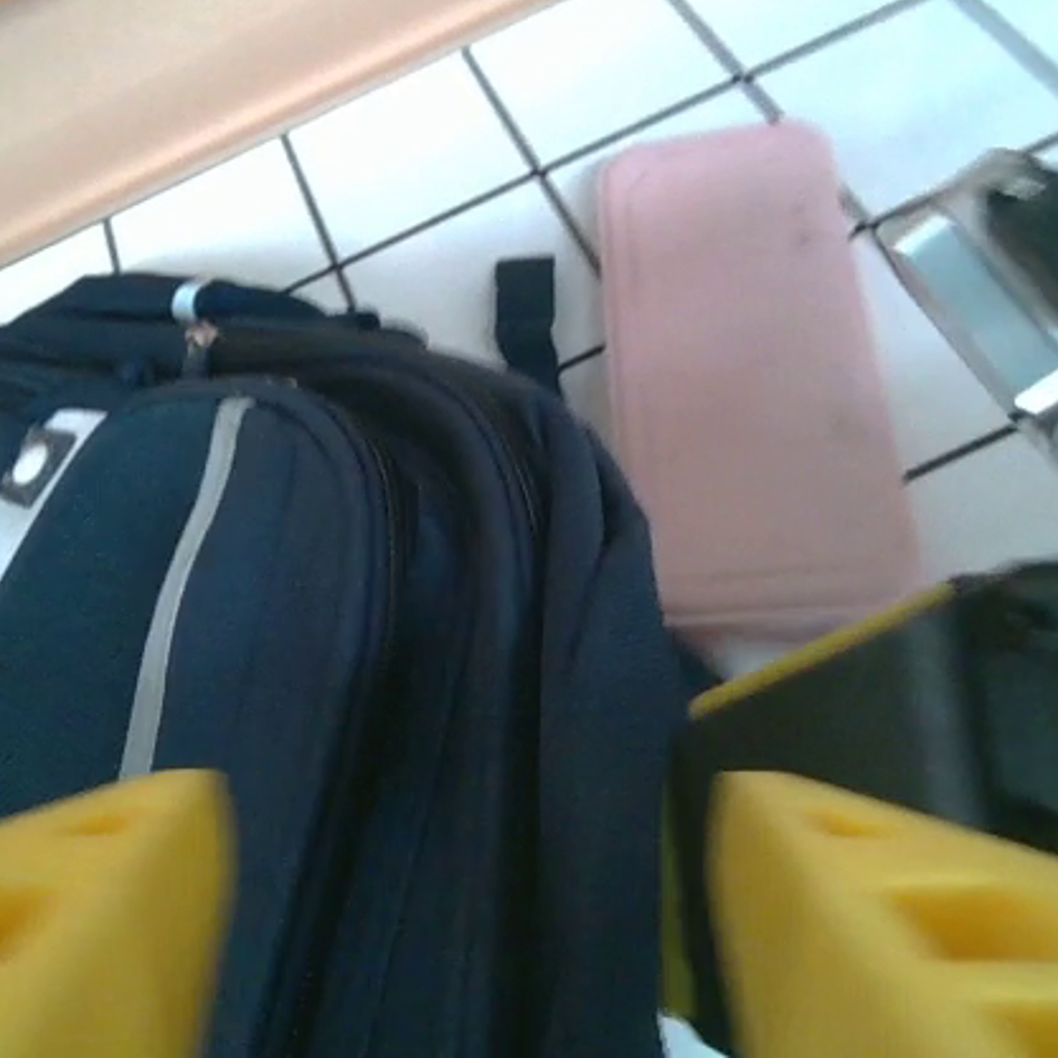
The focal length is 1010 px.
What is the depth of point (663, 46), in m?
0.466
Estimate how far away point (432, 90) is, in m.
0.491
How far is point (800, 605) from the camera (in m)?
0.301
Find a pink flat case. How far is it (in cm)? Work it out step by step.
Location: (752, 386)
Opposite edges: (608, 427), (879, 369)
Size in the image = √((879 − 608)² + (427 − 369)²) = 277 px
Actual size ≈ 9.1 cm
Depth = focal length × actual size / size in the image = 1010 × 9.1 / 277 = 33.2 cm
